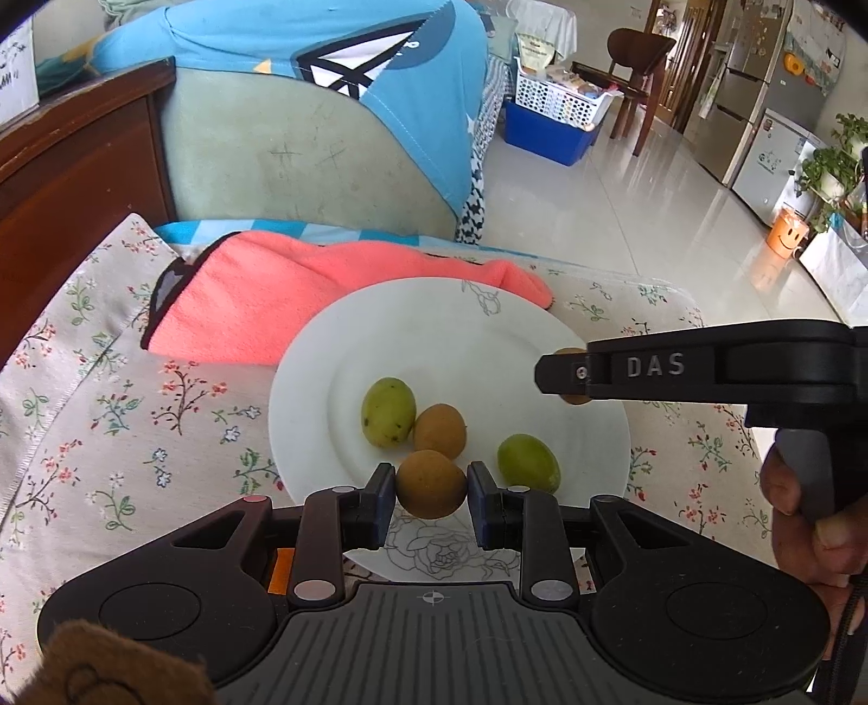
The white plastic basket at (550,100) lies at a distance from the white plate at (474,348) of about 158.8 cm.
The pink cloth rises 3.5 cm from the table.
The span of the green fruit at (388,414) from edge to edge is 2.7 cm.
